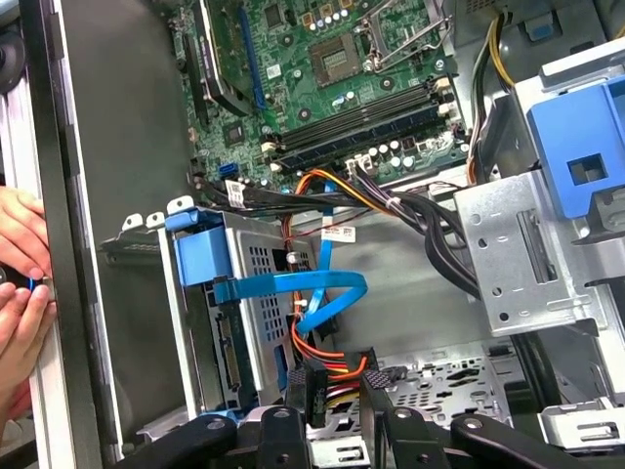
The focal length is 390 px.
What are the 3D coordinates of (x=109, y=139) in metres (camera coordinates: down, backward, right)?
(-0.070, -0.267, -0.140)

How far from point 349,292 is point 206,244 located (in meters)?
0.082

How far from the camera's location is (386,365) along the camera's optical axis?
1.043 ft

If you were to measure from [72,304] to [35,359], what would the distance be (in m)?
0.319

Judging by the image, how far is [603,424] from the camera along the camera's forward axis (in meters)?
0.135

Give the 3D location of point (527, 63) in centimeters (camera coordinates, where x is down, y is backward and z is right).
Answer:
(-13.7, -29.8, 16.9)

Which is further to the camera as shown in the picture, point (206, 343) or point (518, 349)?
point (206, 343)

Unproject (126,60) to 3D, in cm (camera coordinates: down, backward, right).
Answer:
(-14.8, -31.4, -15.1)

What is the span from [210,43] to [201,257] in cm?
19.0

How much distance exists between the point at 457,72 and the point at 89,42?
279 millimetres

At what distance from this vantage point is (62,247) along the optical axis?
21.8 centimetres

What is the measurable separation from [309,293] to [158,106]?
21.8 cm

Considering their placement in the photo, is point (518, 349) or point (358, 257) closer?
point (518, 349)

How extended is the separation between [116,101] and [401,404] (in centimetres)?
28.9

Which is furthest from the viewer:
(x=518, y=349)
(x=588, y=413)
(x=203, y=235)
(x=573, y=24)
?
(x=573, y=24)

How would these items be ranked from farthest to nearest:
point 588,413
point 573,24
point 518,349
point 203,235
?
1. point 573,24
2. point 203,235
3. point 518,349
4. point 588,413

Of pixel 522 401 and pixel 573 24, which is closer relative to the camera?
pixel 522 401

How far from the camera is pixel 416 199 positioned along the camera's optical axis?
0.833 feet

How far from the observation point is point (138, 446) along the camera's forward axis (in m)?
0.204

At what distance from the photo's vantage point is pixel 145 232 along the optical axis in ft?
0.779

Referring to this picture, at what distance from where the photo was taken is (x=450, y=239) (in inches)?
9.03

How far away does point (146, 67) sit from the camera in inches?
13.58

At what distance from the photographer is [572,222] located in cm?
14.8
